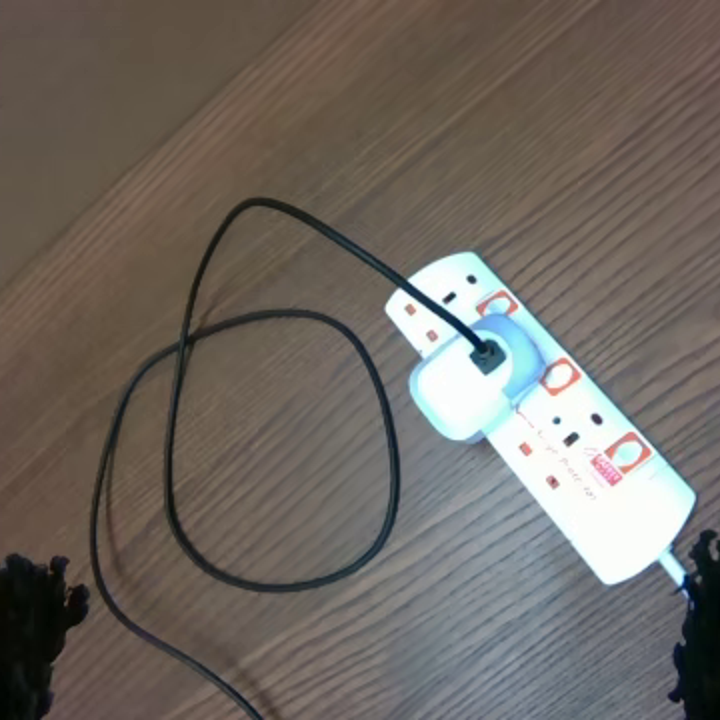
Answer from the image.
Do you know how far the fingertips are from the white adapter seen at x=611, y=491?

Measured from the fingertips, the white adapter seen at x=611, y=491 is 27.3cm away.

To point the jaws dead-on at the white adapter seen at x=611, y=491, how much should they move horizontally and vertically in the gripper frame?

In gripper coordinates, pointing the fingers straight at the white adapter seen at x=611, y=491 calls for a shift of 11.9cm to the right and 13.2cm down.

